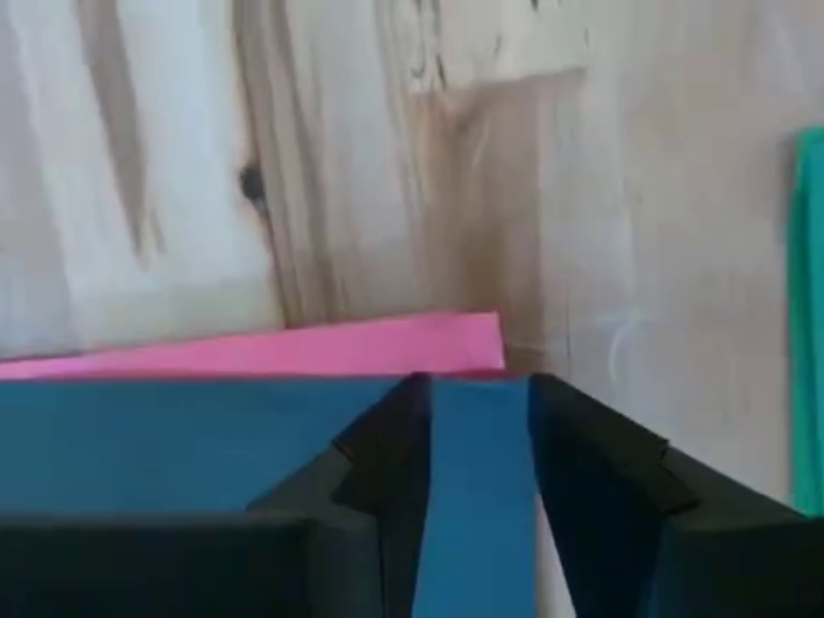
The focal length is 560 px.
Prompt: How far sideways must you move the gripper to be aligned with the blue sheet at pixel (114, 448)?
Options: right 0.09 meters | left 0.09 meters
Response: left 0.09 meters

